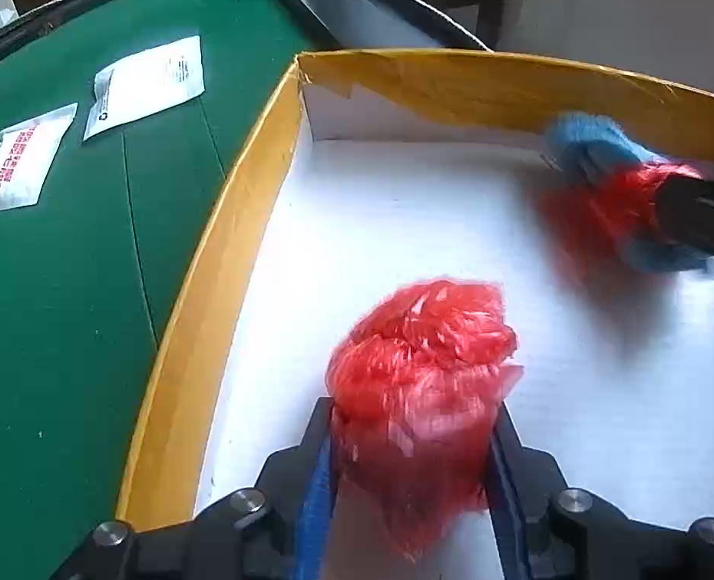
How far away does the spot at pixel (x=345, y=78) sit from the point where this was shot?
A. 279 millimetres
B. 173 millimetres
B.
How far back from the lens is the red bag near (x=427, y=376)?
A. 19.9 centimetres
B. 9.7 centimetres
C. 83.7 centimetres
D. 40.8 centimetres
B.
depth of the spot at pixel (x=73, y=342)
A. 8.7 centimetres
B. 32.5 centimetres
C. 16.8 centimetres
C.
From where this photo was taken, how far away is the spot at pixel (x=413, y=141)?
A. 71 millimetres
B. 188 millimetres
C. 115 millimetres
B.
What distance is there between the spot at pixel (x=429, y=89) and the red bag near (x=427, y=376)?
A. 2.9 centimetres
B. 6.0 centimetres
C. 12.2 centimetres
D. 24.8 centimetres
C.
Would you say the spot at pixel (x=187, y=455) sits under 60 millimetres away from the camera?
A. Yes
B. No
B.
